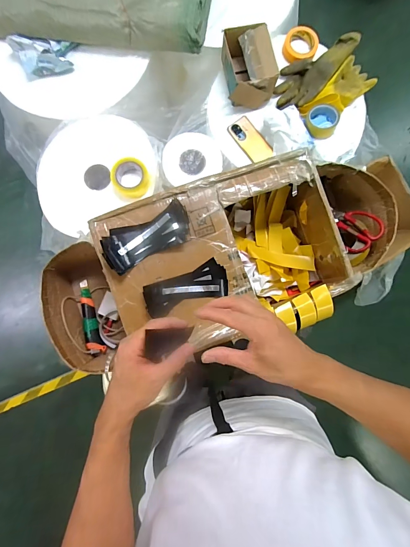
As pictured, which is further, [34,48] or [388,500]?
[34,48]

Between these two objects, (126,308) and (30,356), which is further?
(30,356)

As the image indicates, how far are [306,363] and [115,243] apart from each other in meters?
0.367

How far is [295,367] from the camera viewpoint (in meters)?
0.365

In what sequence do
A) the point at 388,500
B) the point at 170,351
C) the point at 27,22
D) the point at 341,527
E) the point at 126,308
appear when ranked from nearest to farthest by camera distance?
1. the point at 341,527
2. the point at 388,500
3. the point at 170,351
4. the point at 126,308
5. the point at 27,22

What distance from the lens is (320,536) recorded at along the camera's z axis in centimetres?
22.8

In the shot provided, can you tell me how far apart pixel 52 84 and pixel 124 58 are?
0.242 meters

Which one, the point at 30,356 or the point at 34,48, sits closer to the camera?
the point at 34,48

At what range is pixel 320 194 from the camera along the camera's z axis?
1.951ft

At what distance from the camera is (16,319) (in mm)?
1410

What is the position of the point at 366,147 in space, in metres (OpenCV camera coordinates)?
(0.639, -0.500, 1.171)

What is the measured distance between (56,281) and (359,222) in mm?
721

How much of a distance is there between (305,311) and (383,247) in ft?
0.810

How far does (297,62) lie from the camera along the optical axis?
944 millimetres

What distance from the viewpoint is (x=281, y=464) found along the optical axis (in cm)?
33.0

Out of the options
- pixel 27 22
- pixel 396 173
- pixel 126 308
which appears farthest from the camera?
pixel 396 173

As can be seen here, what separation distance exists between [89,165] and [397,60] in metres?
1.577

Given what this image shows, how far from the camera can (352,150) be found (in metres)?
0.896

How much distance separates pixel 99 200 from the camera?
36.89 inches

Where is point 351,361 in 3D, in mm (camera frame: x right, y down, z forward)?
(701, 421, 1417)

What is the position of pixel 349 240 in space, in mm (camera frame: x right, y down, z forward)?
(345, -78, 705)

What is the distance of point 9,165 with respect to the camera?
144.4 cm

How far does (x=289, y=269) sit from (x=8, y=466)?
1.702 m
